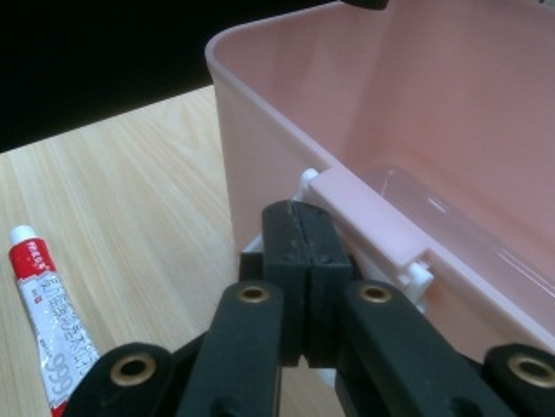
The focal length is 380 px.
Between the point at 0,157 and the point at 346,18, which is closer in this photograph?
the point at 346,18

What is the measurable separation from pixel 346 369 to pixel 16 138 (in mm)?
404

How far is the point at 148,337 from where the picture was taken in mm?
195

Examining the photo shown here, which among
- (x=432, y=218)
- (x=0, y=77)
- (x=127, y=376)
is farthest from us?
(x=0, y=77)

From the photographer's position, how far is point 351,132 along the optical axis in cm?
25.8

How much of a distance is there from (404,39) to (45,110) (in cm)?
34.5

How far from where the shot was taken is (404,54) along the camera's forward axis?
0.779 feet

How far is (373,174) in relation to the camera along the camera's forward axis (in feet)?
0.943

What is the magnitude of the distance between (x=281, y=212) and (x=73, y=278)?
0.179 m

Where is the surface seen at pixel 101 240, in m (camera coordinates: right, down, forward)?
(-0.113, 0.021, 0.235)

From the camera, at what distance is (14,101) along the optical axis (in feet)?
1.169

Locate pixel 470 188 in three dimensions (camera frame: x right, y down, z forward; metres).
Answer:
(0.126, -0.013, 0.253)

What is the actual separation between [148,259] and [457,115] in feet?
0.694

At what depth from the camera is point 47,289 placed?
0.195 m

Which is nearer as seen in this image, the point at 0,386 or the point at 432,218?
the point at 0,386

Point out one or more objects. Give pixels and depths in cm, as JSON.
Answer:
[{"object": "pink rectangular plastic storage box", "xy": [446, 112], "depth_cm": 24.5}, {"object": "white-and-pink latch", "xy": [372, 230], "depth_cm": 7.5}, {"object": "small red-and-white tube", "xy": [51, 327], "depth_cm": 18.4}]

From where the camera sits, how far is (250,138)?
13.2 centimetres

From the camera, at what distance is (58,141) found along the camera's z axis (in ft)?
0.975
